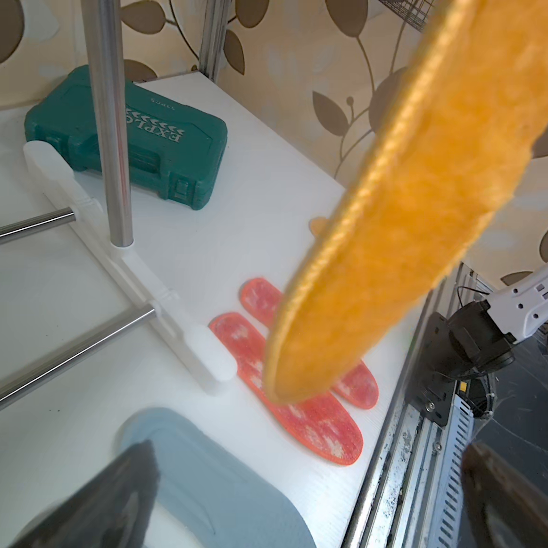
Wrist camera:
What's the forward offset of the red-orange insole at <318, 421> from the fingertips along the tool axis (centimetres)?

21.7 centimeters

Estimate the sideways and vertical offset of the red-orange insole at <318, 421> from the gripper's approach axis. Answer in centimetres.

1.1 centimeters right and 23.8 centimeters down

